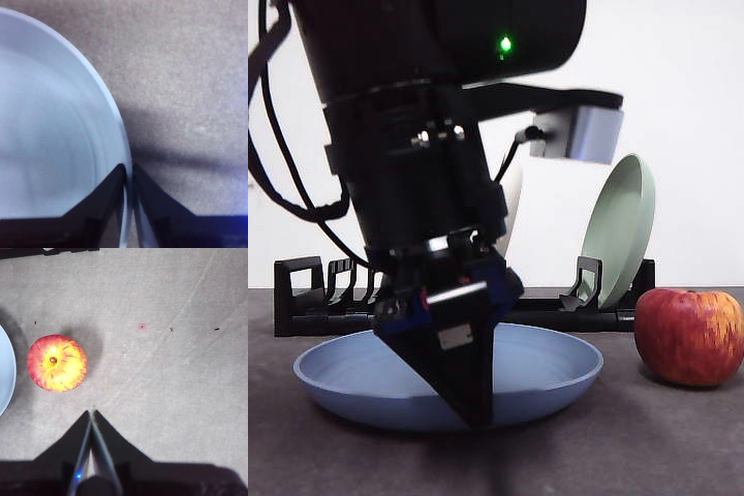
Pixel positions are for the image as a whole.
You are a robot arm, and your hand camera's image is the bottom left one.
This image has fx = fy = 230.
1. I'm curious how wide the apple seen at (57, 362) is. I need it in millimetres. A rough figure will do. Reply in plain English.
Side to side, the width of the apple seen at (57, 362) is about 76 mm.
